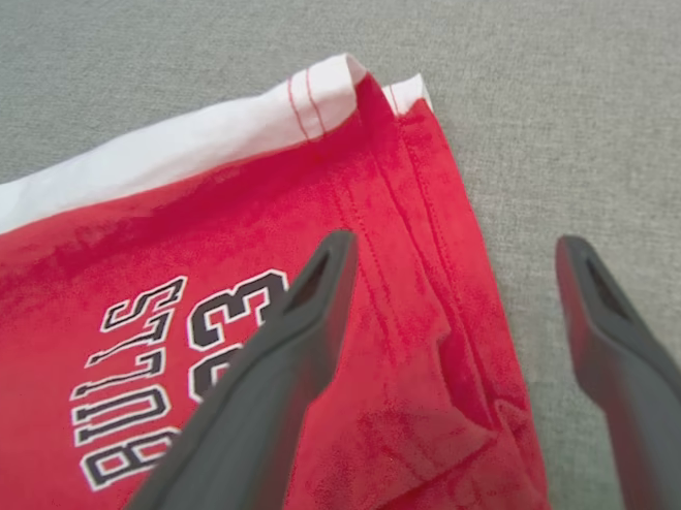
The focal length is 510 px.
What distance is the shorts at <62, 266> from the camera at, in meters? 0.184 m.
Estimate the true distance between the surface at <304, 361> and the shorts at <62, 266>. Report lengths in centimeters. 13.1 cm.
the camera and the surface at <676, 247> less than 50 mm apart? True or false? False.
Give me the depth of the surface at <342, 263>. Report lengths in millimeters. 96 mm.
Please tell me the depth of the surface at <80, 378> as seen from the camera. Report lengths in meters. 0.166 m.
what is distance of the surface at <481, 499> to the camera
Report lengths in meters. 0.121 m.
